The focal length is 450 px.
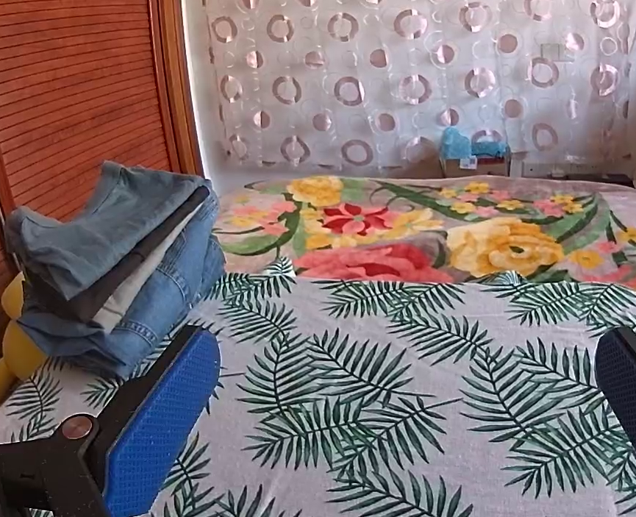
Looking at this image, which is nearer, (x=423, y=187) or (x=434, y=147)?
(x=423, y=187)

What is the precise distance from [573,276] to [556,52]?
138.1 centimetres

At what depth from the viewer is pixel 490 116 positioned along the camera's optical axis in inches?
83.35

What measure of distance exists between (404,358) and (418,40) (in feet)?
6.631

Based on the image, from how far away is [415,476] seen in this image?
285mm

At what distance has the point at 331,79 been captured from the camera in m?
2.261

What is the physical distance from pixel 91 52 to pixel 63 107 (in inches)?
7.28

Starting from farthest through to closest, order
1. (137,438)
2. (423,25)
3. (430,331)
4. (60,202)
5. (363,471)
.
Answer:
(423,25)
(60,202)
(430,331)
(363,471)
(137,438)

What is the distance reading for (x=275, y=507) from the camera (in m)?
0.281

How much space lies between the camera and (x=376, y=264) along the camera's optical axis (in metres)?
1.165

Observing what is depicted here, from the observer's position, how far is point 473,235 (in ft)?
4.045

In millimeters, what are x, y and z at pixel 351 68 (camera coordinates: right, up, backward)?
(143, 917, -2202)

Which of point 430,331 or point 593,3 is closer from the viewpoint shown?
point 430,331

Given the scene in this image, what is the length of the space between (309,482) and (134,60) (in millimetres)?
1354

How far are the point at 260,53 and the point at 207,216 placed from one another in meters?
2.020

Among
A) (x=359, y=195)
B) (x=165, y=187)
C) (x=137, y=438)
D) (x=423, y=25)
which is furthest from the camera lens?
(x=423, y=25)

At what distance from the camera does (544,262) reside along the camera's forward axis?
109.6 cm

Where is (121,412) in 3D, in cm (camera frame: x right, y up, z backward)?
(-4.4, -3.3, -9.5)

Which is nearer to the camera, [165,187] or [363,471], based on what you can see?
[363,471]

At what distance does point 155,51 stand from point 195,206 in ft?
3.603

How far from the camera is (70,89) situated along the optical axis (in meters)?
1.051

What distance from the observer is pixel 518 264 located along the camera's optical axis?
3.626 feet

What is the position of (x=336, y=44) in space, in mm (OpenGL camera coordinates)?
(62, 1027, -2169)
